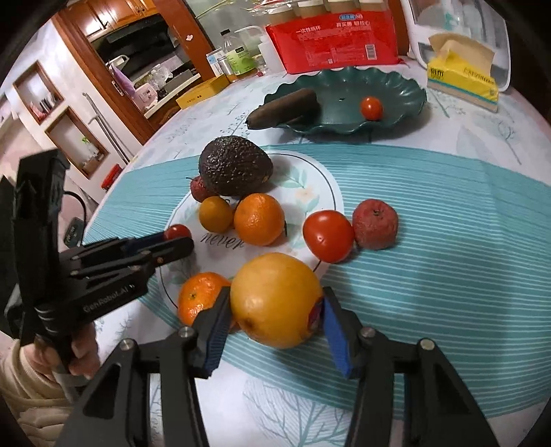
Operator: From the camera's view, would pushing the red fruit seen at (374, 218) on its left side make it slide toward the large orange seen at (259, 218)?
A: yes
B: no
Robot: B: no
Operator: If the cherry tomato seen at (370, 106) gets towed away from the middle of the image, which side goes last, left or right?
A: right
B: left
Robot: B: left
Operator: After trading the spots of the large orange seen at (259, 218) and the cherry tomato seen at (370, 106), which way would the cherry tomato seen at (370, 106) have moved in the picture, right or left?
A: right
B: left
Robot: B: left
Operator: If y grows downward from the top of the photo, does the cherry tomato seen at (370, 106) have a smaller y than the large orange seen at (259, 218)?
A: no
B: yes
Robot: B: yes
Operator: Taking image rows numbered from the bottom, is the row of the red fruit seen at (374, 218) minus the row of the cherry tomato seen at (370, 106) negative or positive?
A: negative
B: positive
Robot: A: negative
